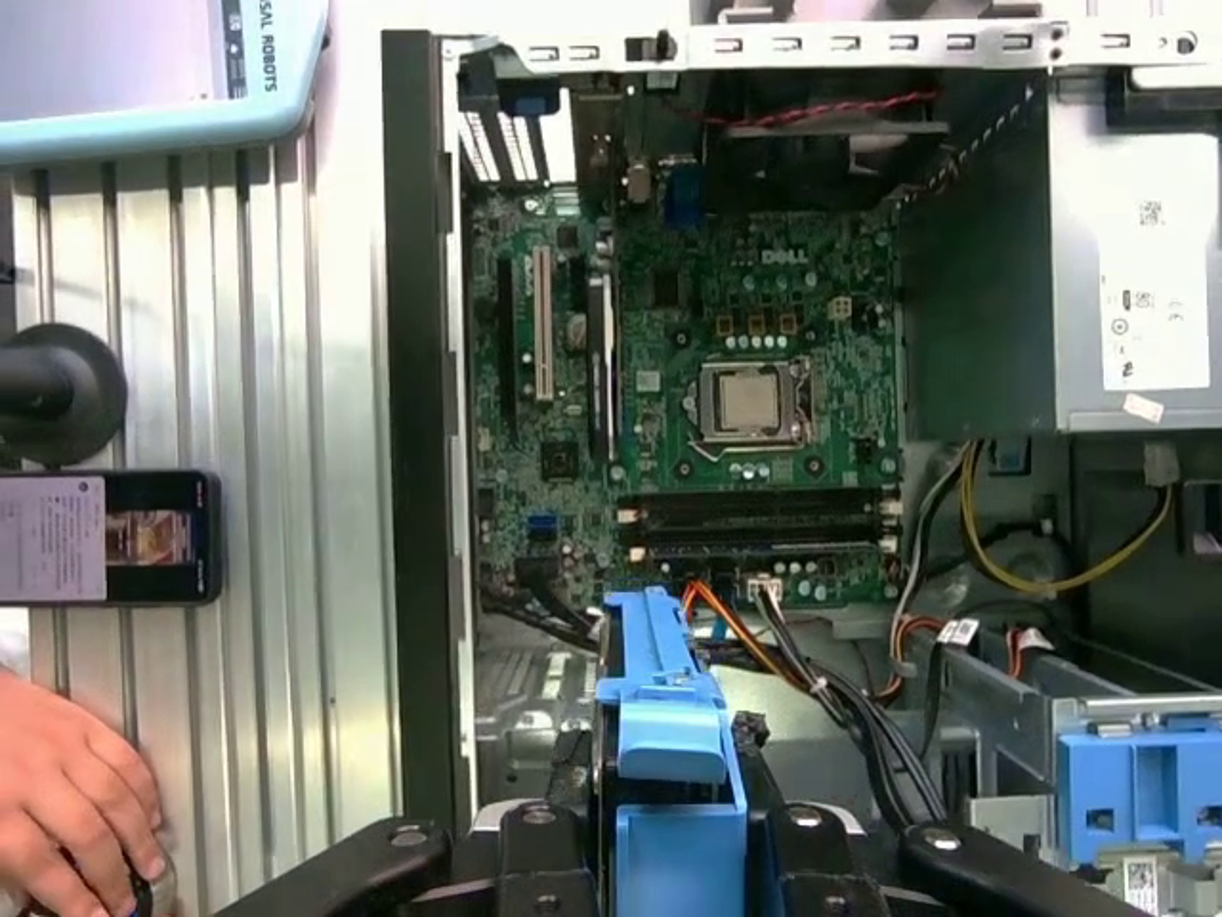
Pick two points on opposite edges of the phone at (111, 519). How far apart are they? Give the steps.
Actual size: about 7.8 cm
Edge pixels: (111, 470), (111, 604)
Size in the image = 604 - 470 = 134 px
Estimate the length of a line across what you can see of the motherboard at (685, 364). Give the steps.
Actual size: about 20.4 cm
Edge pixels: (685, 218), (685, 577)
Size in the image = 577 - 218 = 359 px
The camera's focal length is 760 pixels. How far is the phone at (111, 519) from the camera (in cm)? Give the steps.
Distance from the camera = focal length * actual size / size in the image = 760 * 7.8 / 134 = 44.2 cm
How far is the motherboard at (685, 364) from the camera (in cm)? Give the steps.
Distance from the camera = focal length * actual size / size in the image = 760 * 20.4 / 359 = 43.2 cm
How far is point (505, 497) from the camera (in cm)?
43.0
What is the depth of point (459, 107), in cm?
30.8
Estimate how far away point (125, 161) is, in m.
0.45
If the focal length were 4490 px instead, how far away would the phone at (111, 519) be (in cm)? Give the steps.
Distance from the camera = focal length * actual size / size in the image = 4490 * 7.8 / 134 = 261.4 cm
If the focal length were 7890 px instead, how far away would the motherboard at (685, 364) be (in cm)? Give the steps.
Distance from the camera = focal length * actual size / size in the image = 7890 * 20.4 / 359 = 448.3 cm
